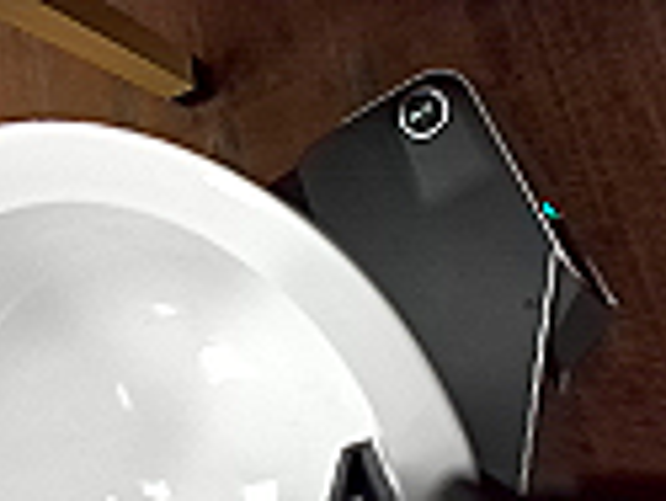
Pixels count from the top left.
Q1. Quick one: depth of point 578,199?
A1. Roughly 27.9 inches.

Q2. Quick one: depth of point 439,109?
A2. Roughly 20.1 inches.

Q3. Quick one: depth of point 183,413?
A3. Roughly 6.6 inches.

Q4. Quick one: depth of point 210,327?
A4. Roughly 6.5 inches.

